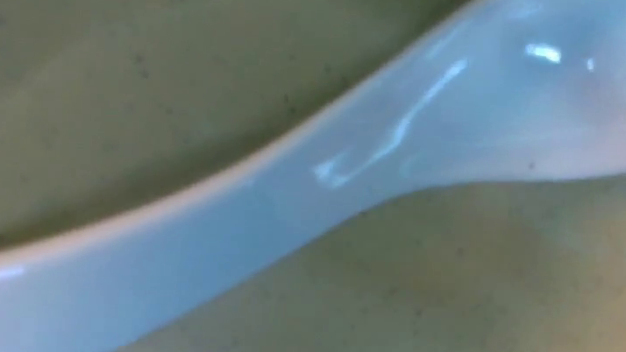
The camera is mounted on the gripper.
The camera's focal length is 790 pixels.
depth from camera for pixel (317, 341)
Approximately 16.1 cm

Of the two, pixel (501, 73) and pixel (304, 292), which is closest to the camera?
Pixel (501, 73)

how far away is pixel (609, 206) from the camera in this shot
Approximately 14.9 cm

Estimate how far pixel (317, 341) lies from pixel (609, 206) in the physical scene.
Approximately 6.4 cm

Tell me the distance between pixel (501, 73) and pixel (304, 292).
Approximately 5.9 cm

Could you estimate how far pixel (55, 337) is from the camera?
Approximately 12.9 cm

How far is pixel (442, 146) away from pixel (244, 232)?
Approximately 3.8 cm

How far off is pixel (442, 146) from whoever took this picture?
Approximately 13.7 cm

